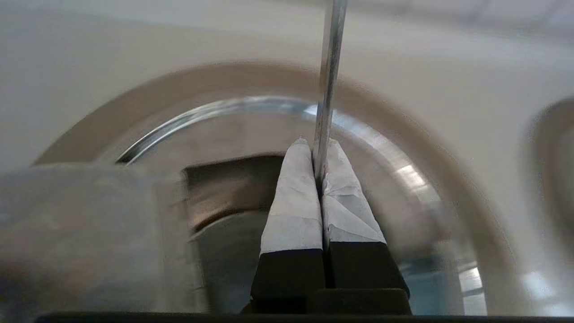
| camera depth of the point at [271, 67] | 25.8 cm |
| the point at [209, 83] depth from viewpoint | 23.6 cm |
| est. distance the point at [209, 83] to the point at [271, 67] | 5.8 cm |
